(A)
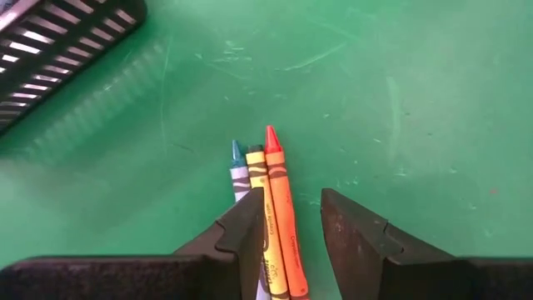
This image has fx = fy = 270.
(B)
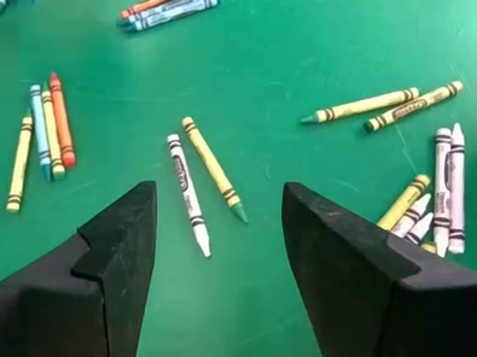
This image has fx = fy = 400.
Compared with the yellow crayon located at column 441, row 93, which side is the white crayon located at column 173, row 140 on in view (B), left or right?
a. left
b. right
a.
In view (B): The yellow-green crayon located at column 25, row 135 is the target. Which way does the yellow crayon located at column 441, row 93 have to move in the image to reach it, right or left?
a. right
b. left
b.
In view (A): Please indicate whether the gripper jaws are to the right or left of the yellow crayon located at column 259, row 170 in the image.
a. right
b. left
a.
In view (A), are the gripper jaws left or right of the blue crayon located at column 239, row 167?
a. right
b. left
a.
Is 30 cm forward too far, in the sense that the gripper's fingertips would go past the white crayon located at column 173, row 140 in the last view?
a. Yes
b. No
a.
